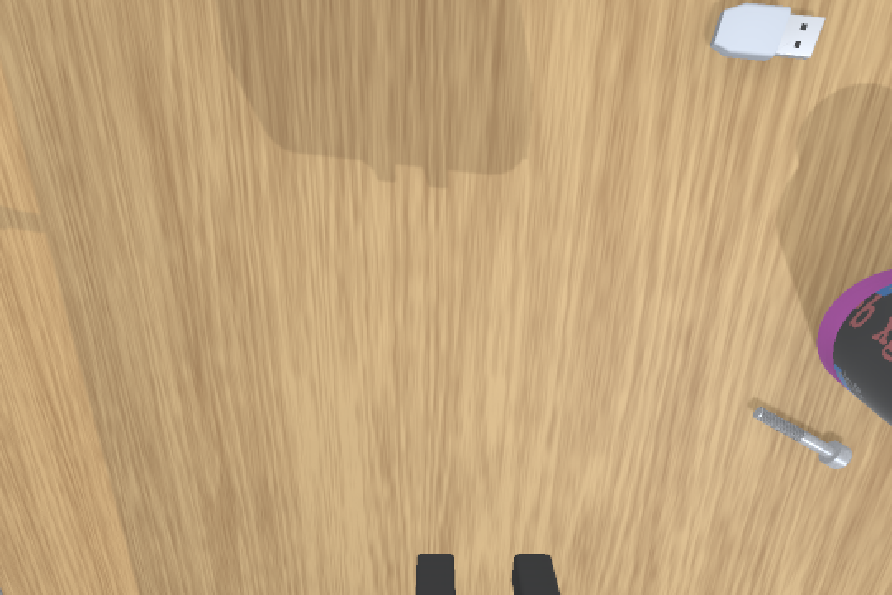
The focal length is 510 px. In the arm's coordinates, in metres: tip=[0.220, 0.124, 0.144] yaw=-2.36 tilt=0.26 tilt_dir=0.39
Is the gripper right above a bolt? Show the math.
Bolt: pixel (826, 450)
Spot straight below the gripper: (532, 335)
Gap right in the picture ≈ 0.130 m
Gap up in the picture ≈ -0.041 m
Picture right, in the arm's axes = (cos(yaw), sin(yaw)) = (cos(-2.36), sin(-2.36)) = (-0.710, -0.704)
Picture up, in the arm's axes = (-sin(yaw), cos(yaw)) = (0.704, -0.710)
Move = gap right × picture right + gap up × picture up = 0.130 × (-0.710, -0.704) + (-0.041) × (0.704, -0.710) = (-0.121, -0.062) m
New position = tip + move = (0.220, 0.124) + (-0.121, -0.062) = (0.099, 0.062) m
Length of the move = √((-0.121)² + (-0.062)²) = 0.136 m
Lined up (within 0.02 m)? 0.136 ≥ 0.02, so no
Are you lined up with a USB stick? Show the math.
USB stick: pixel (765, 32)
Spot straight below the gripper: (532, 335)
Gap right in the picture ≈ 0.072 m
Gap up in the picture ≈ 0.120 m
Picture right, in the arm's axes = (cos(yaw), sin(yaw)) = (cos(-2.36), sin(-2.36)) = (-0.710, -0.704)
Picture up, in the arm's axes = (-sin(yaw), cos(yaw)) = (0.704, -0.710)
Move = gap right × picture right + gap up × picture up = 0.072 × (-0.710, -0.704) + 0.120 × (0.704, -0.710) = (0.033, -0.136) m
New position = tip + move = (0.220, 0.124) + (0.033, -0.136) = (0.253, -0.012) m
Length of the move = √(0.033² + (-0.136)²) = 0.140 m
Lined up (within 0.02 m)? 0.140 ≥ 0.02, so no
